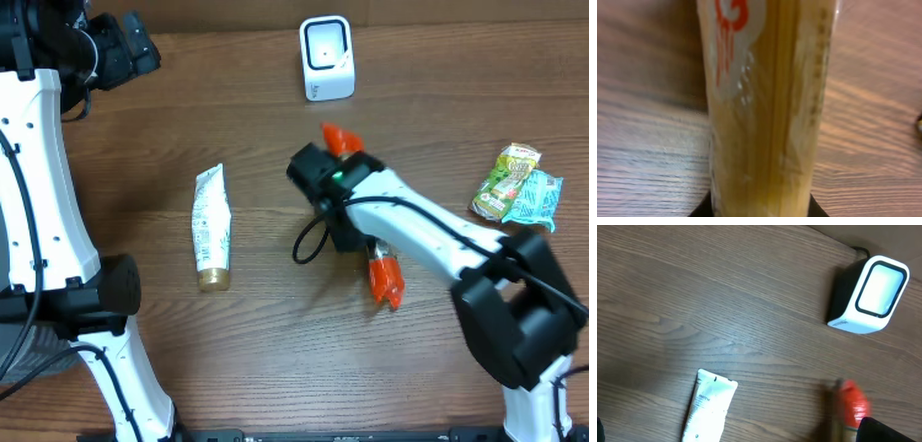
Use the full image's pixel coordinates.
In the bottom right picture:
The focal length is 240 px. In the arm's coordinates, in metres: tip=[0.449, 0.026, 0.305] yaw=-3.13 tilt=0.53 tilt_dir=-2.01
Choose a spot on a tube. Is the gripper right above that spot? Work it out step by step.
Tube: pixel (706, 423)
Going straight down, the gripper lands at: (678, 369)
Offset right in the picture ≈ 0.042 m
Offset up in the picture ≈ -0.081 m
Picture right, in the arm's axes = (cos(yaw), sin(yaw)) = (cos(-3.13), sin(-3.13)) = (-1.000, -0.012)
Picture up, in the arm's axes = (-sin(yaw), cos(yaw)) = (0.012, -1.000)
Move = offset right · picture right + offset up · picture up = 0.042 · (-1.000, -0.012) + (-0.081) · (0.012, -1.000) = (-0.043, 0.080) m
Target = tip + move = (0.449, 0.026) + (-0.043, 0.080) = (0.406, 0.106) m
Length of the move = √((-0.043)² + 0.080²) = 0.091 m
Lined up (within 0.02 m)? 0.091 ≥ 0.02, so no
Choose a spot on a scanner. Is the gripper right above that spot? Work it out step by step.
Scanner: pixel (869, 293)
Going straight down, the gripper lands at: (678, 369)
Offset right in the picture ≈ 0.301 m
Offset up in the picture ≈ 0.128 m
Picture right, in the arm's axes = (cos(yaw), sin(yaw)) = (cos(-3.13), sin(-3.13)) = (-1.000, -0.012)
Picture up, in the arm's axes = (-sin(yaw), cos(yaw)) = (0.012, -1.000)
Move = offset right · picture right + offset up · picture up = 0.301 · (-1.000, -0.012) + 0.128 · (0.012, -1.000) = (-0.299, -0.132) m
Target = tip + move = (0.449, 0.026) + (-0.299, -0.132) = (0.150, -0.106) m
Length of the move = √((-0.299)² + (-0.132)²) = 0.327 m
Lined up (within 0.02 m)? 0.327 ≥ 0.02, so no
